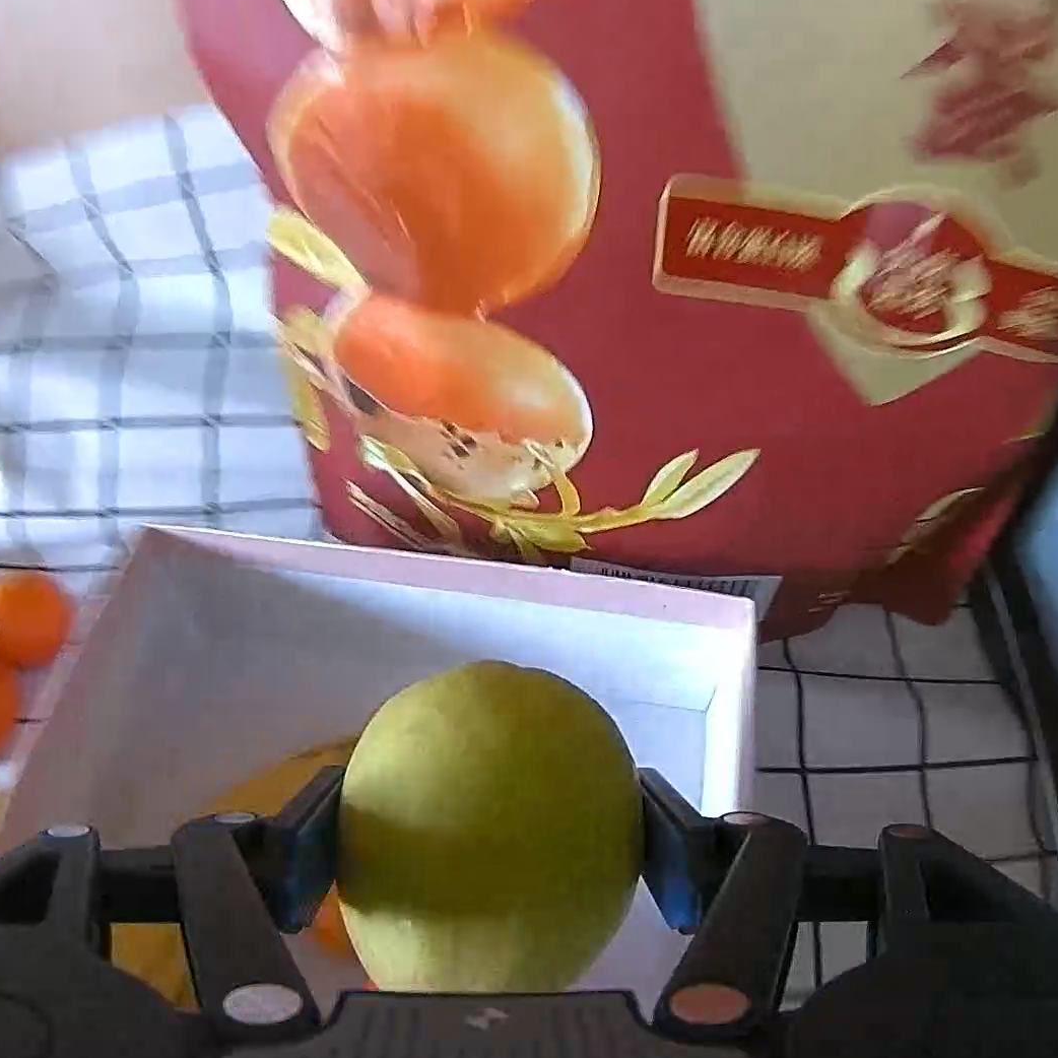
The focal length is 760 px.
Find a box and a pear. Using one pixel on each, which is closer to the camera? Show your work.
Box: pixel (234, 651), depth ≈ 25.0 cm
Pear: pixel (489, 828), depth ≈ 10.0 cm
Depths: 10.0 < 25.0
Closer: pear
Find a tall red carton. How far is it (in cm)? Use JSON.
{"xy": [831, 222], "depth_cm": 13.4}
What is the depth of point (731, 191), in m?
0.14
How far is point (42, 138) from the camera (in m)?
0.23
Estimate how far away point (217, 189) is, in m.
0.25
